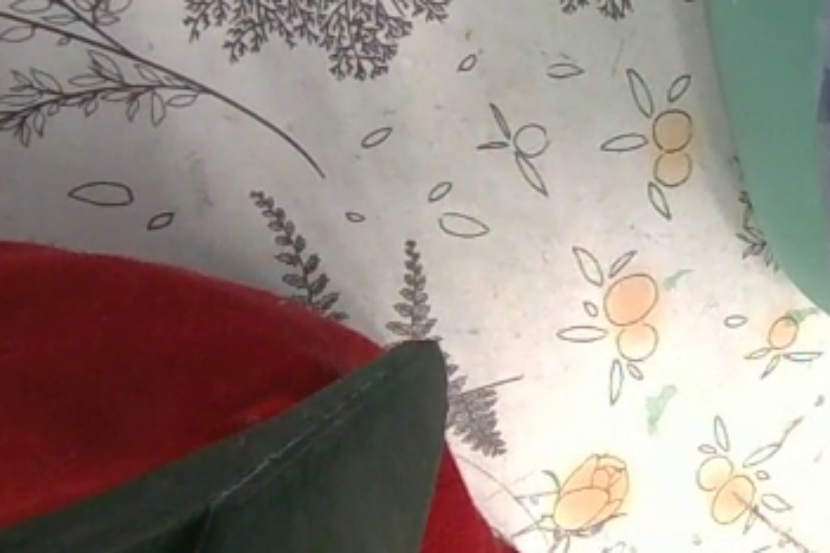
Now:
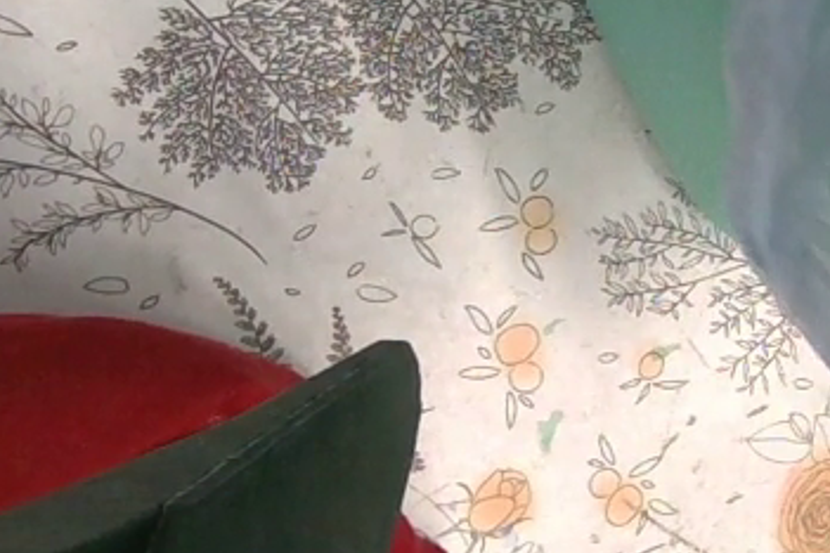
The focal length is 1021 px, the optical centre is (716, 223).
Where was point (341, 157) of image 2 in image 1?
[432, 36]
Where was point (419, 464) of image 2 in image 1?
[499, 448]
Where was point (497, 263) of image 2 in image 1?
[617, 194]
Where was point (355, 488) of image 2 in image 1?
on the gripper
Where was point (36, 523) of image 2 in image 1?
on the gripper
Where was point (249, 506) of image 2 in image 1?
on the gripper
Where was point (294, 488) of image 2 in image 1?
on the gripper
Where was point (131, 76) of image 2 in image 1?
out of view
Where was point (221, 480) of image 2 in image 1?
on the gripper
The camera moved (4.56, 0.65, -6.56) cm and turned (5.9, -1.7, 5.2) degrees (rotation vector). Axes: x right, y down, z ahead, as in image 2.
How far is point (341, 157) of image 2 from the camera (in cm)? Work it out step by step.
Same point in image 1: (432, 36)
Lens distortion: small
With the camera's turn undone = (432, 36) rotated by (-5.9, 1.7, -5.2) degrees = (457, 168)
Shift in x = 457 - 341 = 116 px
Pixels from centre = 457 - 716 = -259 px
Depth = (focal length * move right - pixels from centre * move ahead) / shift = (1021 * 4.56 - (-259) * (-6.56)) / 116 = (4655.76 - 1699.04) / 116 = 2956.72 / 116 = 25.5 cm
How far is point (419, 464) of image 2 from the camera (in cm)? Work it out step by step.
Same point in image 1: (499, 448)
Lens distortion: small
With the camera's turn undone = (499, 448) rotated by (-5.9, 1.7, -5.2) degrees = (551, 578)
Shift in x = 551 - 419 = 132 px
Pixels from centre = 551 - 716 = -165 px
Depth = (focal length * move right - pixels from centre * move ahead) / shift = (1021 * 4.56 - (-165) * (-6.56)) / 132 = (4655.76 - 1082.4) / 132 = 3573.36 / 132 = 27.1 cm
